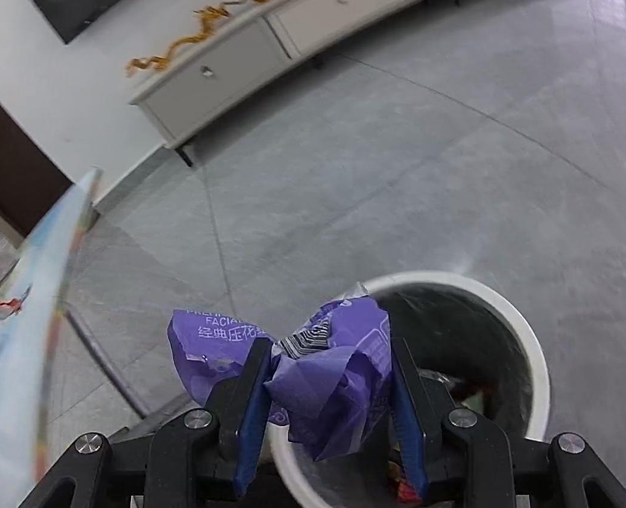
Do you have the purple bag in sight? yes
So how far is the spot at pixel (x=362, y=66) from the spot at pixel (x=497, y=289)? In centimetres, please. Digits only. 118.3
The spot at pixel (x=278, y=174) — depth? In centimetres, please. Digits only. 114.1
